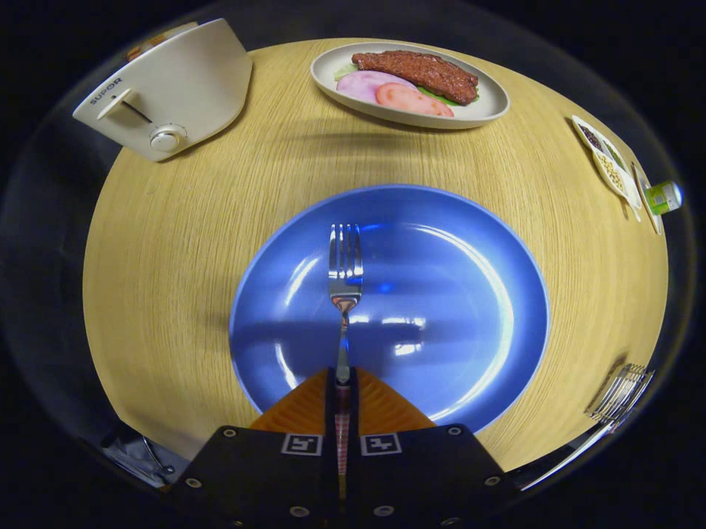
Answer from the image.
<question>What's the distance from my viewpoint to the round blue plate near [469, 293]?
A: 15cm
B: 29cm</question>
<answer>A</answer>
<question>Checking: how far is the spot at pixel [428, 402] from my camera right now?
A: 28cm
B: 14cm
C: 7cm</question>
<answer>B</answer>
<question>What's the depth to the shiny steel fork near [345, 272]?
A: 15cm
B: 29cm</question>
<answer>A</answer>
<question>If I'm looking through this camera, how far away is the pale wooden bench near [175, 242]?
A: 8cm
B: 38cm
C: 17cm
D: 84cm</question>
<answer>C</answer>
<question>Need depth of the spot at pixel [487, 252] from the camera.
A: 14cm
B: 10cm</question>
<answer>A</answer>
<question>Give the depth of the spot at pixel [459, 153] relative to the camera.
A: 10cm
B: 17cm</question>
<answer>B</answer>
